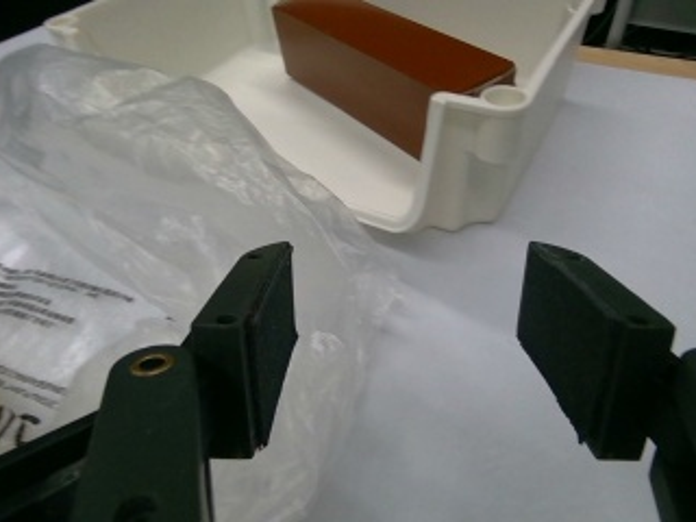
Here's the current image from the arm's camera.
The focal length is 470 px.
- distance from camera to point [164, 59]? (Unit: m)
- 0.361 metres
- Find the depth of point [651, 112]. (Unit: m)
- 0.300 metres
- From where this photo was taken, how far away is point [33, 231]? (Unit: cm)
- 27.3 centimetres
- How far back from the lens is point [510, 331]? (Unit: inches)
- 7.8 inches
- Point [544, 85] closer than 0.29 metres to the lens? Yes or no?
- yes
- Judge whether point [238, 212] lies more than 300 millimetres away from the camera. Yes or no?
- no
